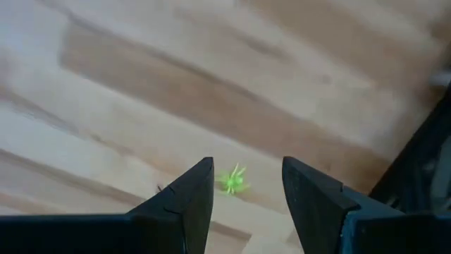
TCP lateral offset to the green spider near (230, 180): left by 1.0 cm
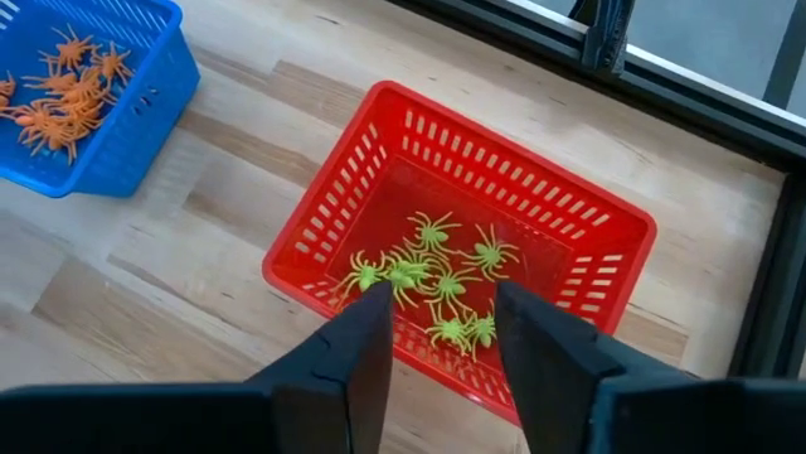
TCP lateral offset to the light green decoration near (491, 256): right by 3.6 cm
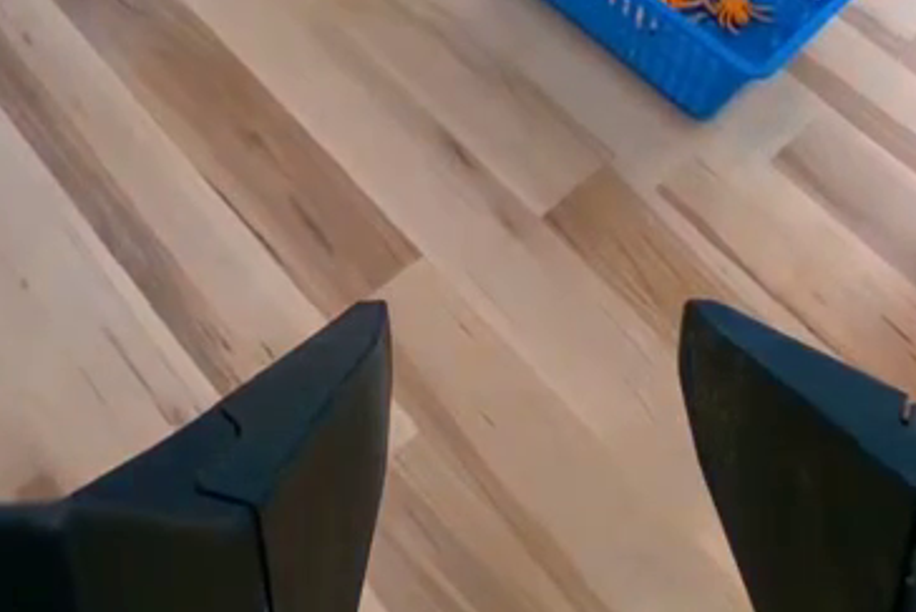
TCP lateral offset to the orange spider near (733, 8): right by 10.6 cm
